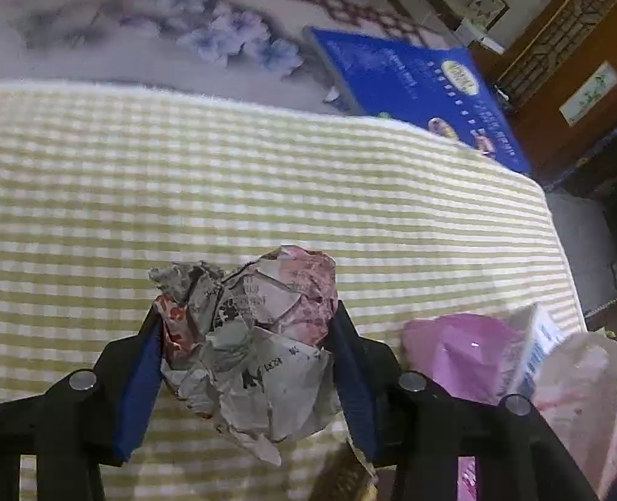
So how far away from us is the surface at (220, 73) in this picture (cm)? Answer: 24.7 cm
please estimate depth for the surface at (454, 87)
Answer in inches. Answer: 15.2 in
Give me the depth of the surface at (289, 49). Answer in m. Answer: 0.296 m
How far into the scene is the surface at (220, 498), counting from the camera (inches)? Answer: 5.3 in
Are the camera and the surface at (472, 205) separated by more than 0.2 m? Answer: Yes
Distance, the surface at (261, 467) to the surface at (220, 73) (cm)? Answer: 25.3 cm
